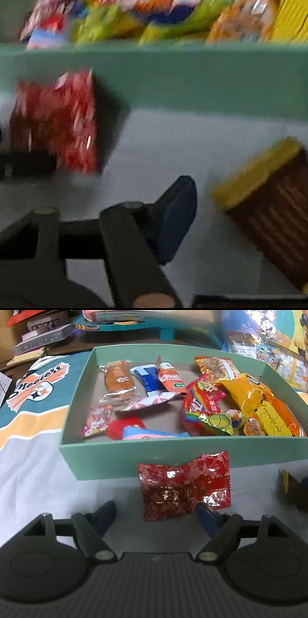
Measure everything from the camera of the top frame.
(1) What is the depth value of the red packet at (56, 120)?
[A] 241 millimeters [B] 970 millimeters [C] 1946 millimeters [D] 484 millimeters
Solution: A
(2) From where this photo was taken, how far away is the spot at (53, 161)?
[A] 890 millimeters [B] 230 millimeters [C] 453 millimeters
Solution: B
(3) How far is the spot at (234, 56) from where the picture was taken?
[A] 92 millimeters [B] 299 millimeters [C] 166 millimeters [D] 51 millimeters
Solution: C
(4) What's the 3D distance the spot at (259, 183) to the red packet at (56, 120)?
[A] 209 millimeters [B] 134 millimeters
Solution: B
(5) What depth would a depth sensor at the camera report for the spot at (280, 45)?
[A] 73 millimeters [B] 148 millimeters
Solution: B
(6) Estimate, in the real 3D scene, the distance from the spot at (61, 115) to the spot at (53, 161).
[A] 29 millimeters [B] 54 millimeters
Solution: A
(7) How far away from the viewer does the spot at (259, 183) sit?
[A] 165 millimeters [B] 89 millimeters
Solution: A
